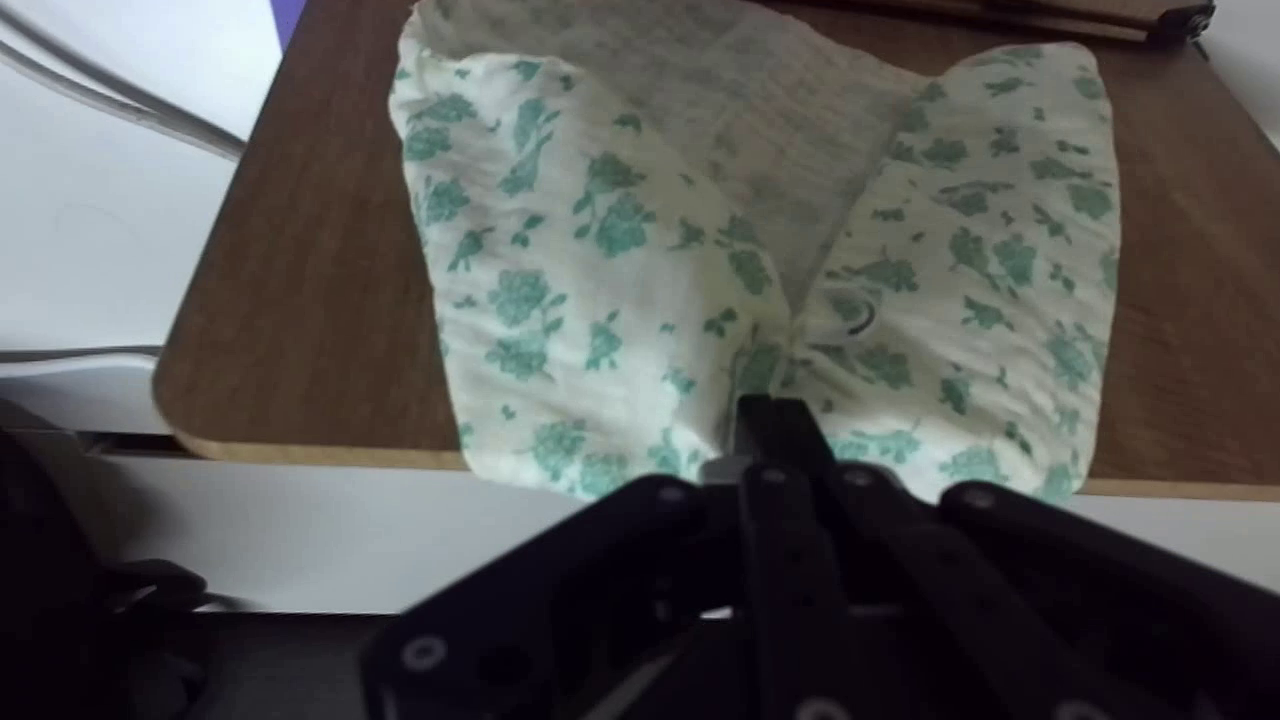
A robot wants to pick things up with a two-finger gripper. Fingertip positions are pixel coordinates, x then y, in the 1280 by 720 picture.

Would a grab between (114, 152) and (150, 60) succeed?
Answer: Yes

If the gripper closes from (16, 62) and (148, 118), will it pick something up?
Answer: No

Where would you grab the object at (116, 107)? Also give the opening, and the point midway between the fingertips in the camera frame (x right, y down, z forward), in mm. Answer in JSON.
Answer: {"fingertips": [[133, 143], [143, 80]], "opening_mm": 33, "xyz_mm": [-245, -122, 356]}

